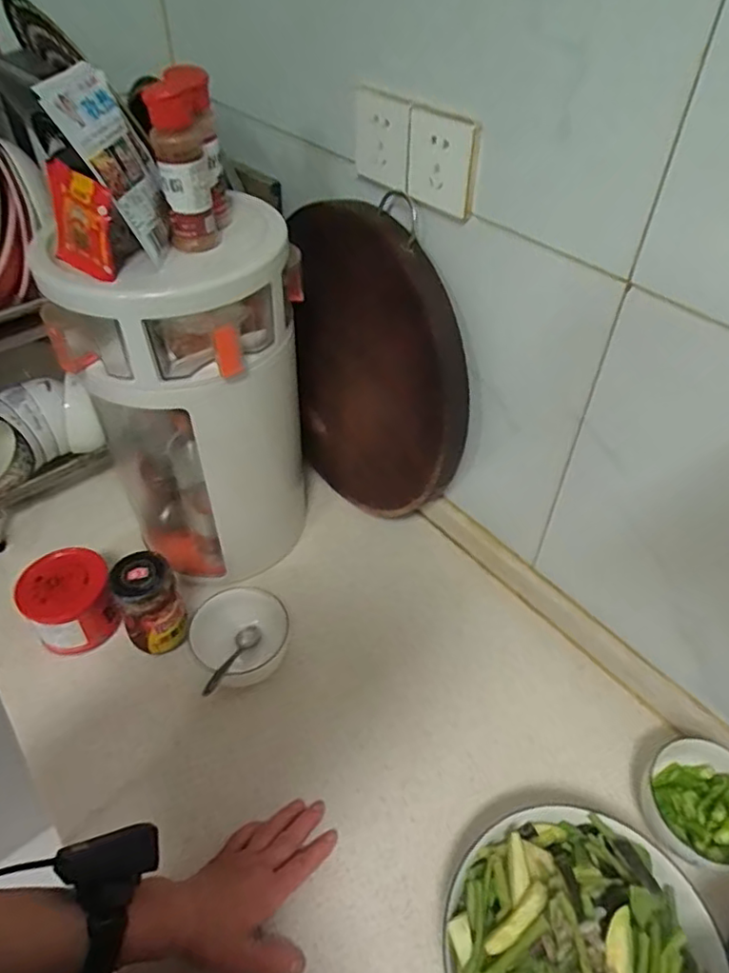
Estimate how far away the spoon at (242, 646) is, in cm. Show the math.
Edges: (260, 630), (201, 693)
Actual span parallel to the image plane ≈ 9.1 cm
Span in the image = √((260 - 201)² + (693 - 630)²) = 86 px
Focal length ≈ 620 px
Depth = focal length × actual span / span in the image = 620 × 9.1 / 86 = 65.6 cm
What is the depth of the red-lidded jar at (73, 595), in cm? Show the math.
Edges: (69, 547), (69, 656)
Actual span parallel to the image plane ≈ 12.1 cm
Span in the image = 656 - 547 = 109 px
Depth = focal length × actual span / span in the image = 620 × 12.1 / 109 = 68.8 cm
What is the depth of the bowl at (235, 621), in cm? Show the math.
Edges: (188, 637), (288, 637)
Actual span parallel to the image plane ≈ 11.3 cm
Span in the image = 288 - 188 = 100 px
Depth = focal length × actual span / span in the image = 620 × 11.3 / 100 = 70.1 cm
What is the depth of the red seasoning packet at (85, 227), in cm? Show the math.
Edges: (48, 161), (112, 281)
Actual span parallel to the image plane ≈ 10.8 cm
Span in the image = √((112 - 48)² + (281 - 161)²) = 136 px
Depth = focal length × actual span / span in the image = 620 × 10.8 / 136 = 49.2 cm
